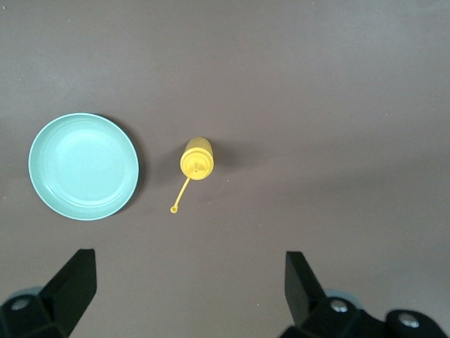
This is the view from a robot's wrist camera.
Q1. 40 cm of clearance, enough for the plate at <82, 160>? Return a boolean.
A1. true

